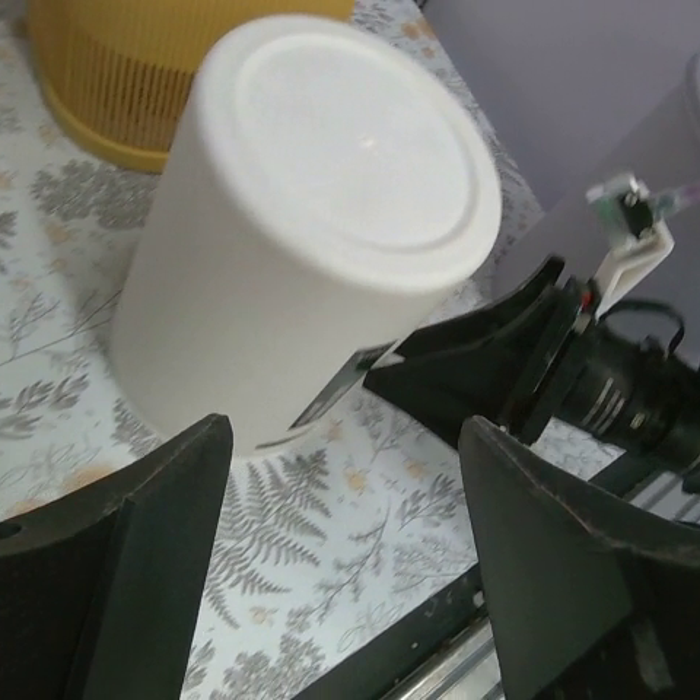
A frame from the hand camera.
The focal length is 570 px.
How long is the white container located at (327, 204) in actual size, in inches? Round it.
~11 in.
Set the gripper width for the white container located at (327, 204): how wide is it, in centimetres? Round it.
~15 cm.
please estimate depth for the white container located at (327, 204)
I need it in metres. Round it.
~0.23 m.
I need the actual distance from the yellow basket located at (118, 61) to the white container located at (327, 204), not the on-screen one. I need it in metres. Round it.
~0.28 m.
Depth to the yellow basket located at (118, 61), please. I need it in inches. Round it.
~16 in.
